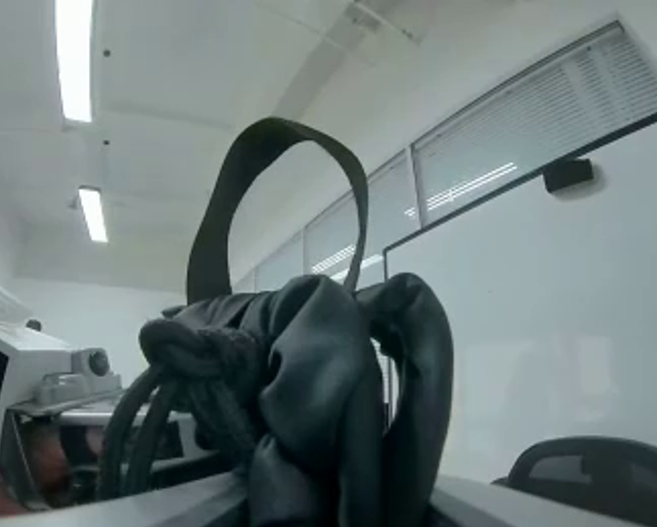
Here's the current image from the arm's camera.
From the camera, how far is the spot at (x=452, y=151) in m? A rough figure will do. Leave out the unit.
1.4
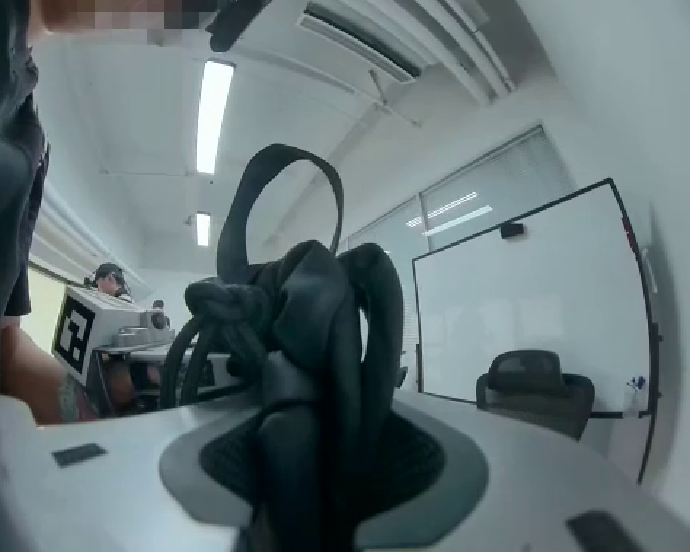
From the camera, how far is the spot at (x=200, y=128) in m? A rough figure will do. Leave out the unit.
1.4
